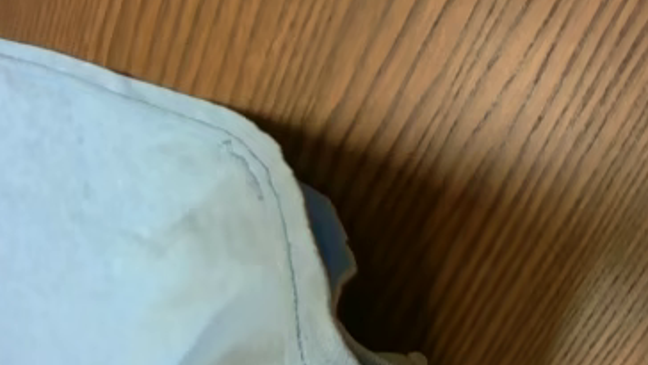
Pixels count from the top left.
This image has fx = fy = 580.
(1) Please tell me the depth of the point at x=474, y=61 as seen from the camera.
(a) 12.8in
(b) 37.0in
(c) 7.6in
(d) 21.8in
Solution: (c)
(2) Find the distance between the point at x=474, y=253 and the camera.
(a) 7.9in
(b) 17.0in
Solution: (a)
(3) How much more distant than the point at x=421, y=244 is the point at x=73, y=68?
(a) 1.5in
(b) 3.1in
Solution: (b)
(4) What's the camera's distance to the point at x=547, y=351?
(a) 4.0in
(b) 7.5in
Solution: (b)
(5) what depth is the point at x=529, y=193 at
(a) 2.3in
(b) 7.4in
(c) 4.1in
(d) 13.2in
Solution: (b)
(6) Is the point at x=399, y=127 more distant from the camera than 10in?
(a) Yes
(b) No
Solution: (b)
